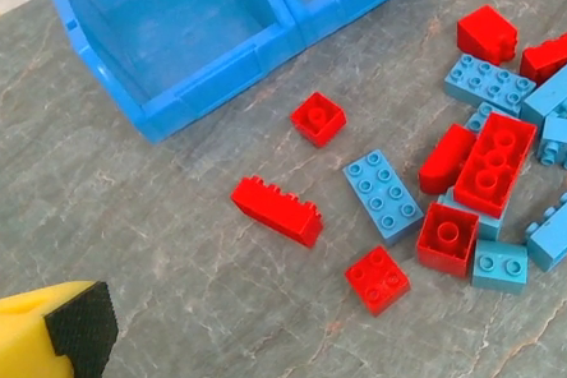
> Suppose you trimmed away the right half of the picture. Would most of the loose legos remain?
No
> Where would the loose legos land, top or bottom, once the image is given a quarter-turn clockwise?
Bottom
